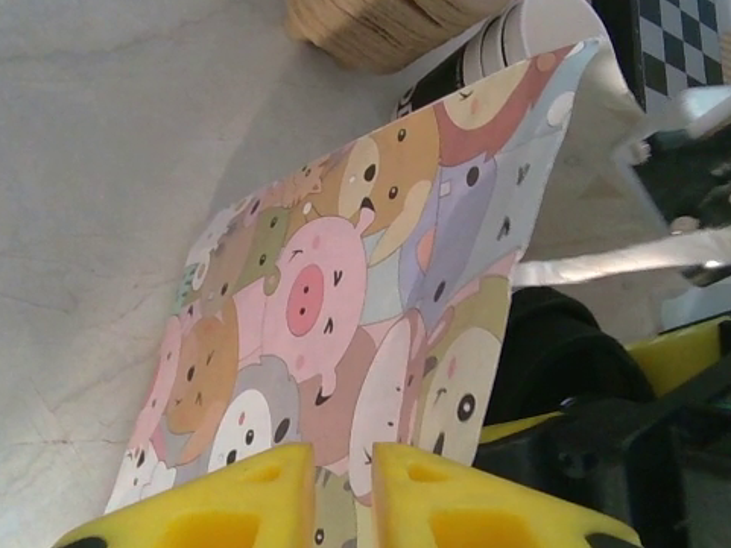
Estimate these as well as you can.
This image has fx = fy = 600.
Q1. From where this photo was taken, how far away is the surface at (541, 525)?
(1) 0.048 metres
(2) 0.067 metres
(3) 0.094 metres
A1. (2)

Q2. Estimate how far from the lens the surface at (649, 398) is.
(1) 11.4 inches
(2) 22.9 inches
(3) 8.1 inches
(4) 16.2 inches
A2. (3)

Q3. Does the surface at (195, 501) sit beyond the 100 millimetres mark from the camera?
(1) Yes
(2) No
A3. (2)

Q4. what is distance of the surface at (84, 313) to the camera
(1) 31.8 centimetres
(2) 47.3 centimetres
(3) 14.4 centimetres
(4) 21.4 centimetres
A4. (1)

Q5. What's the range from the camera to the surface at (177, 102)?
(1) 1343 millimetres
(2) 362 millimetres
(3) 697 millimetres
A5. (2)

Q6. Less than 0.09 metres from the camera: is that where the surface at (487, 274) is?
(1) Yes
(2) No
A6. (2)

